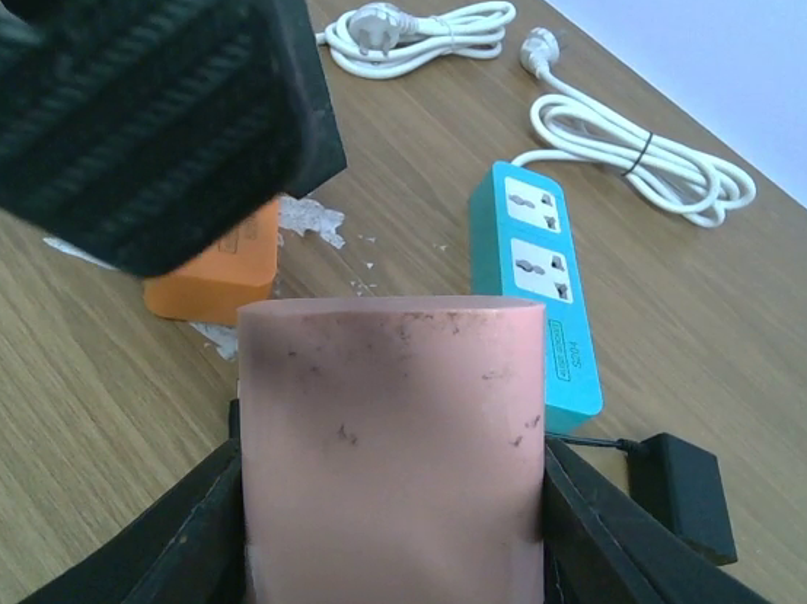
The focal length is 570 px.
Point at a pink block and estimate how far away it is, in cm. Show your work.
Location: (394, 409)
Edge pixels: (243, 460), (544, 460)
Apparent size = 544 - 243 = 301 px
Actual size ≈ 4.1 cm
Distance from the camera = focal length · actual size / apparent size = 570 · 4.1 / 301 = 7.8 cm
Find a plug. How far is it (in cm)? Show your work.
Location: (539, 53)
Edge pixels: (522, 66), (554, 35)
Apparent size = √((554 - 522)² + (66 - 35)²) = 45 px
Actual size ≈ 3.6 cm
Distance from the camera = focal length · actual size / apparent size = 570 · 3.6 / 45 = 45.6 cm
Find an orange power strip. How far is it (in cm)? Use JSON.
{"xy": [232, 275], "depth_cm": 22.2}
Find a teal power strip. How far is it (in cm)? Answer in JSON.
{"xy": [523, 256], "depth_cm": 29.7}
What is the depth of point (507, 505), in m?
0.07
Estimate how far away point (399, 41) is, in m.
0.41
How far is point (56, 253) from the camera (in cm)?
23.5
